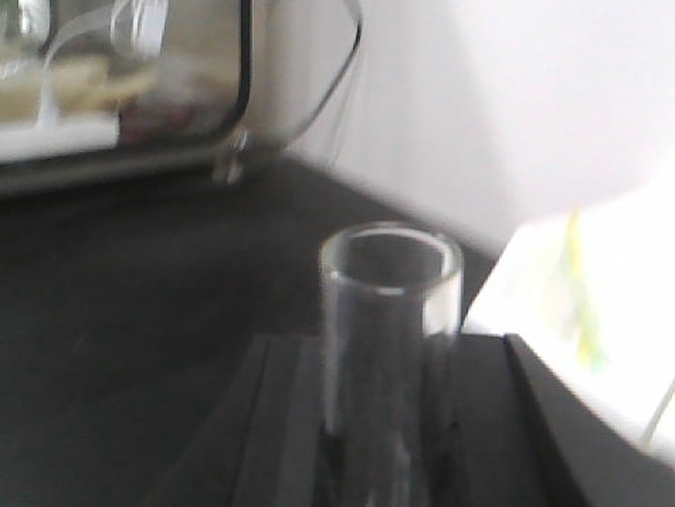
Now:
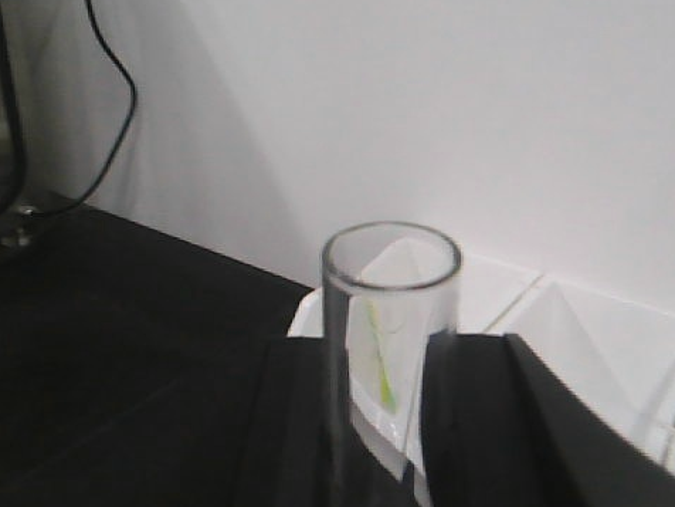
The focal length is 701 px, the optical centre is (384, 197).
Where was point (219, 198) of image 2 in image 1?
[426, 148]
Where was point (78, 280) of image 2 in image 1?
[280, 209]
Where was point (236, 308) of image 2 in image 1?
hidden
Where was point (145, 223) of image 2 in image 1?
[348, 171]
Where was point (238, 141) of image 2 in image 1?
[458, 87]
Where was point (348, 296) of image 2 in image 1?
moved
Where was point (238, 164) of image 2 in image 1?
[454, 112]
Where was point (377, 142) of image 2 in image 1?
[620, 92]
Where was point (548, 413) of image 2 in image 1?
on the gripper
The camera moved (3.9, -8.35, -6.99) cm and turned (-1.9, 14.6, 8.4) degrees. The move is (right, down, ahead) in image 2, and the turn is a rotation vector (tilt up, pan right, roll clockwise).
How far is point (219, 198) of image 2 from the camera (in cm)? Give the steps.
Same point in image 1: (426, 148)
Lens distortion: small
Corrected for the turn = (426, 148) rotated by (1.9, -14.6, -8.4) degrees = (236, 131)
Disparity in y = 131 - 198 = -67 px
Pixels from centre = 131 - 197 = -66 px
Depth = (focal length * move down - pixels from centre * move ahead) / disparity = (701 * (-8.35) - (-66) * (-6.99)) / (-67) = (-5853.35 - 461.34) / (-67) = -6314.69 / (-67) = 94.2 cm
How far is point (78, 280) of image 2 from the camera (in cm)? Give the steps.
Same point in image 1: (280, 209)
Lens distortion: small
Corrected for the turn = (280, 209) rotated by (1.9, -14.6, -8.4) degrees = (88, 216)
Disparity in y = 216 - 280 = -64 px
Pixels from centre = 216 - 197 = 19 px
Depth = (focal length * move down - pixels from centre * move ahead) / disparity = (701 * (-8.35) - 19 * (-6.99)) / (-64) = (-5853.35 - (-132.81)) / (-64) = -5720.54 / (-64) = 89.4 cm
